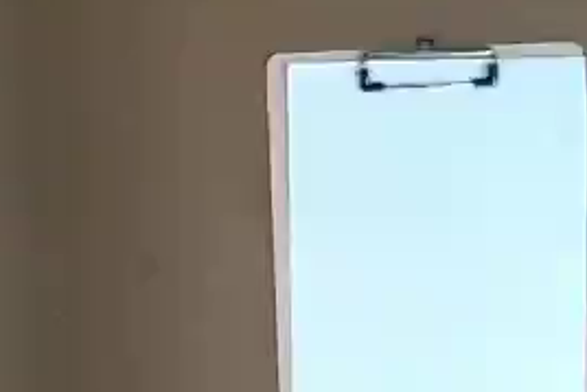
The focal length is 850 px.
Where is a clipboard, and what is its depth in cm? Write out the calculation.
Pixel: (430, 165)
Edges: (274, 268), (585, 257)
Apparent span = √((585 − 274)² + (268 − 257)²) = 311 px
Physical span ≈ 22.3 cm
Distance from the camera = focal length × physical span / apparent span = 850 × 22.3 / 311 = 60.9 cm
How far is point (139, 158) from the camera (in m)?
0.59
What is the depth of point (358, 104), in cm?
59.6
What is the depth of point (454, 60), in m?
0.59
